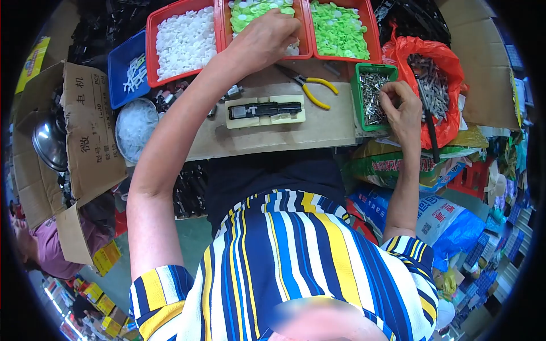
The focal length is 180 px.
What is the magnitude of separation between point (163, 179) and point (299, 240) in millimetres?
191

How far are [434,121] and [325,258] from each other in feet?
1.482

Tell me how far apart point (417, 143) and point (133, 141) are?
53.6 centimetres

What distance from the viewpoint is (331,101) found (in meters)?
0.306

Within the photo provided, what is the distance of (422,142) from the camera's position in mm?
281

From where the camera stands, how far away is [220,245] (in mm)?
231

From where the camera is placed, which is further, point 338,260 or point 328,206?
point 328,206

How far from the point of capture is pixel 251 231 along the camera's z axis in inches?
8.93

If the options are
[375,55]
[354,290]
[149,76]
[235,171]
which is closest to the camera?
[354,290]

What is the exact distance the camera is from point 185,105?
0.179m

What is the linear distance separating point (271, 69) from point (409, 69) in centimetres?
29.1

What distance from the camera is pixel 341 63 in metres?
0.286

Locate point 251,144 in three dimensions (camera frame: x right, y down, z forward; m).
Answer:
(-0.041, -0.038, 0.313)

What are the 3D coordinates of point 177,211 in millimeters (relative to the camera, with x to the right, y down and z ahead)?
(-401, 191, 630)

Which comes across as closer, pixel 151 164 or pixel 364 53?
pixel 151 164

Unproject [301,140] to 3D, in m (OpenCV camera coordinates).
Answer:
(0.050, -0.047, 0.317)

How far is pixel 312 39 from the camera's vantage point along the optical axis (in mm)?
223

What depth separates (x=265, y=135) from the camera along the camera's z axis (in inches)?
12.27

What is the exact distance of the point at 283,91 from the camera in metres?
0.295

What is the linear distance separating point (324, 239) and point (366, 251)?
62 mm

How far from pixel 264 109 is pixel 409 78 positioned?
0.297 meters

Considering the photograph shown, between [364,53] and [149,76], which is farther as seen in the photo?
[364,53]

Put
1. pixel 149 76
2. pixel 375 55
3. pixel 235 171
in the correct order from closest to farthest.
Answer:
pixel 149 76 < pixel 375 55 < pixel 235 171
